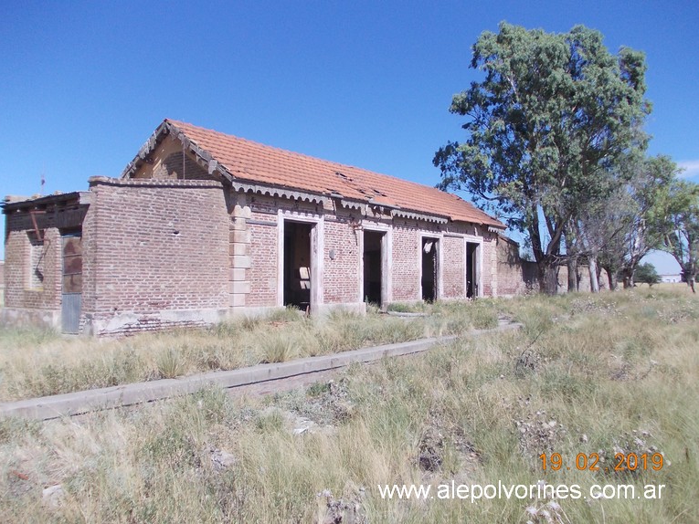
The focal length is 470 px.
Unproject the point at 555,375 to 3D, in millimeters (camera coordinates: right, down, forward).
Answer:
(2576, 1426, 5925)

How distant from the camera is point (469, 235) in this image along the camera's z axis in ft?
68.3

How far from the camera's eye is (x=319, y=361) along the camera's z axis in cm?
734

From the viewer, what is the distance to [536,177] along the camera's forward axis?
22.6m

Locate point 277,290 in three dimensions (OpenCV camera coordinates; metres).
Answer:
(-1.91, 0.76, 12.47)

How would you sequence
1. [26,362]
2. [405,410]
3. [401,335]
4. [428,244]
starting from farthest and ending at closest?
[428,244] > [401,335] > [26,362] > [405,410]

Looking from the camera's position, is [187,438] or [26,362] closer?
[187,438]

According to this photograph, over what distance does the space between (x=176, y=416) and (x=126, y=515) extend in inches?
71.5

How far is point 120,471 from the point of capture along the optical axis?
3590 millimetres

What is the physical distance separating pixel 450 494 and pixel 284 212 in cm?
1016

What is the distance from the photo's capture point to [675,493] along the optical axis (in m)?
3.09

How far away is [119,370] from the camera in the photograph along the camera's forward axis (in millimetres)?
6133

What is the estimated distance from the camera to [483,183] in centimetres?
2407

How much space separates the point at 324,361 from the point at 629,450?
450 centimetres

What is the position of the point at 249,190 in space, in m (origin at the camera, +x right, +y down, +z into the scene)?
(-2.45, -1.76, 11.61)

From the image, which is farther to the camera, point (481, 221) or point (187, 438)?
point (481, 221)

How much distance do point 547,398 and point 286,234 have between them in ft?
43.0

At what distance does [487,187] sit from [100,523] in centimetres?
2343

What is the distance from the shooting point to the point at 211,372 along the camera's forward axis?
6.53 m

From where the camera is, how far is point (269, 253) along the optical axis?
1226cm

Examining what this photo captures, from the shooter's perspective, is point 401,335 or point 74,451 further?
point 401,335

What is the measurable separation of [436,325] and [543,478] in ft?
25.2

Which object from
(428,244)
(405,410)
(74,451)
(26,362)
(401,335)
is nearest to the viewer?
(74,451)
